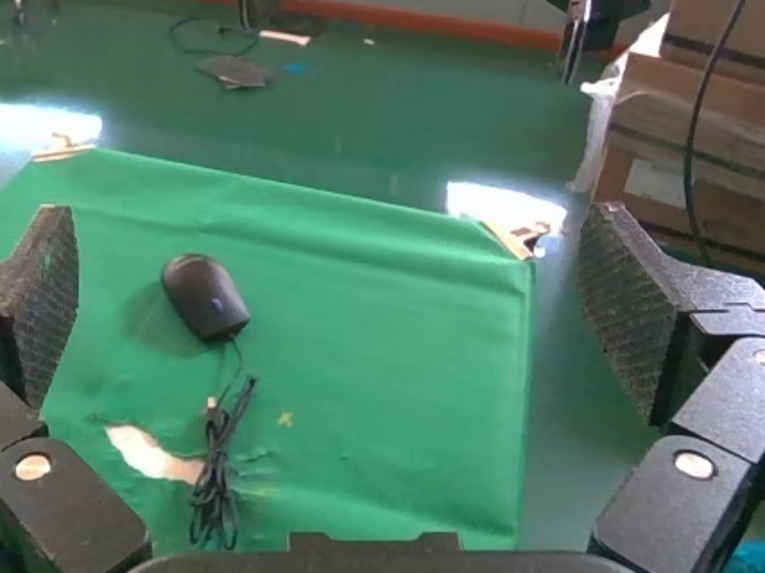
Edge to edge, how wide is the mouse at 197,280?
5.8 cm

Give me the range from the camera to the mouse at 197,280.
74.0 cm

